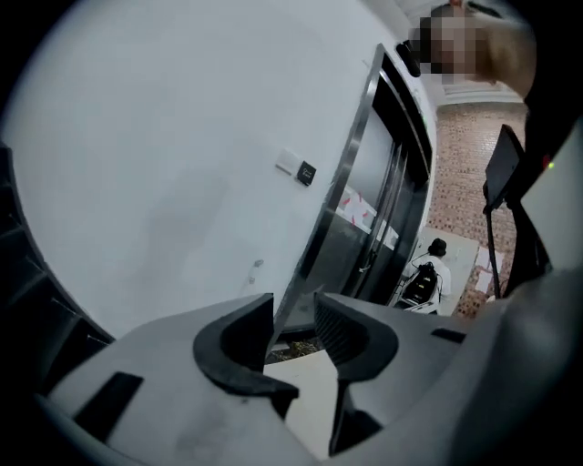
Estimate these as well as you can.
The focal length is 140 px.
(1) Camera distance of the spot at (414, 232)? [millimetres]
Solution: 1693 mm
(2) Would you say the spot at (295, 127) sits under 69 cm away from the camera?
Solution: Yes
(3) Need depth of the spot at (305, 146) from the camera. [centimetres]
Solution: 54.7 cm
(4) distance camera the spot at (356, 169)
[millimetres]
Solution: 958 mm
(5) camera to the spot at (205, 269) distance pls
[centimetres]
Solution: 47.9 cm
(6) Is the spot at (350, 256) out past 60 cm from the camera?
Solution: Yes
